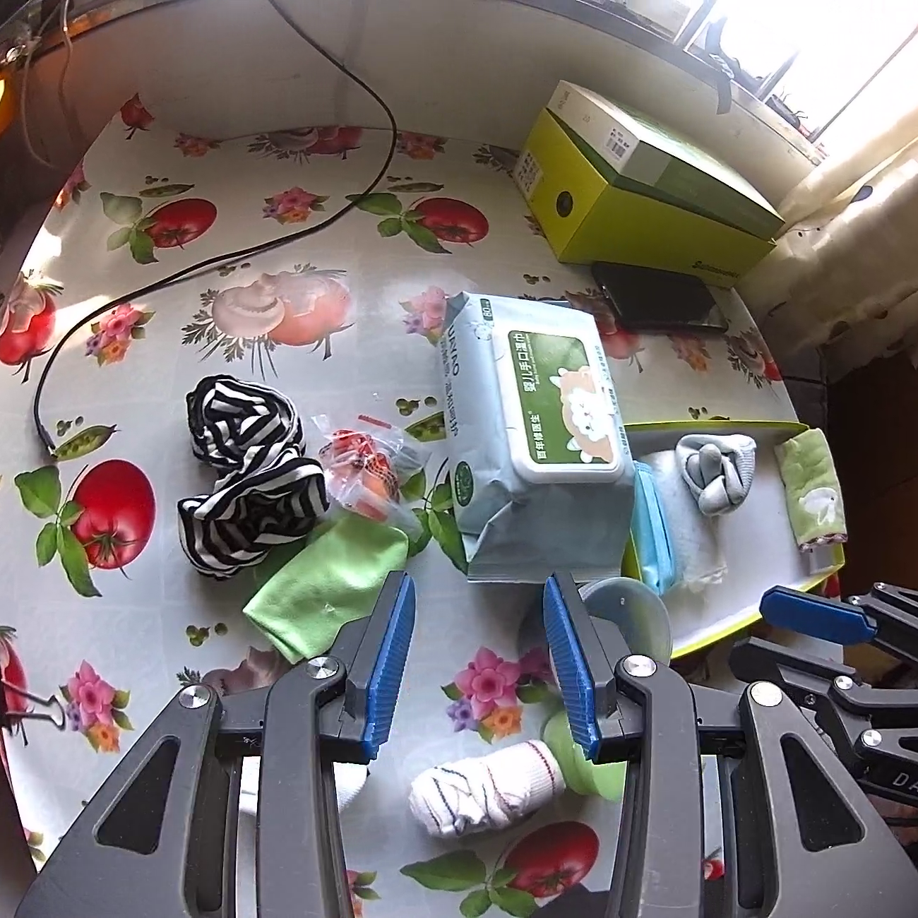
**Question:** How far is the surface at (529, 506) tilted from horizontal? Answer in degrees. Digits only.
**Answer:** 49

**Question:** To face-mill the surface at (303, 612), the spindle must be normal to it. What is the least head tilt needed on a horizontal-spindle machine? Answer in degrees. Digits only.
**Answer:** 67

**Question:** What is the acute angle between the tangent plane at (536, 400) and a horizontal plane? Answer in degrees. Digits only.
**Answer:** 5

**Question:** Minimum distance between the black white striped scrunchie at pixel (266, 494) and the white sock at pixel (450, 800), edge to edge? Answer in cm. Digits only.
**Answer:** 13.3

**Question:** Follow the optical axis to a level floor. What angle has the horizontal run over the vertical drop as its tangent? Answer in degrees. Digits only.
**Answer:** 25

